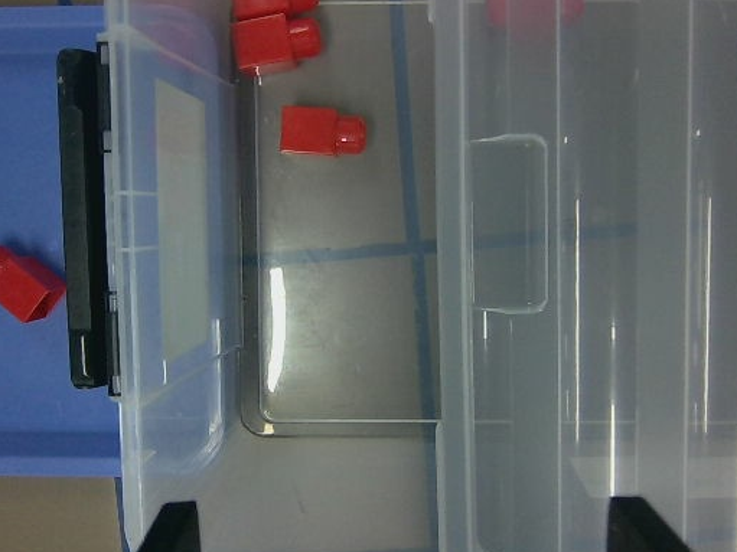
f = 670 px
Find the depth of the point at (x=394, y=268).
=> The camera sees the point at (x=394, y=268) at a depth of 489 mm.
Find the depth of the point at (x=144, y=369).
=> The camera sees the point at (x=144, y=369) at a depth of 333 mm.
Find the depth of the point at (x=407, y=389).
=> The camera sees the point at (x=407, y=389) at a depth of 495 mm.
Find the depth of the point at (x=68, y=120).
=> The camera sees the point at (x=68, y=120) at a depth of 333 mm.
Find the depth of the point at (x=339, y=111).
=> The camera sees the point at (x=339, y=111) at a depth of 477 mm.
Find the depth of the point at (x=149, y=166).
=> The camera sees the point at (x=149, y=166) at a depth of 334 mm.
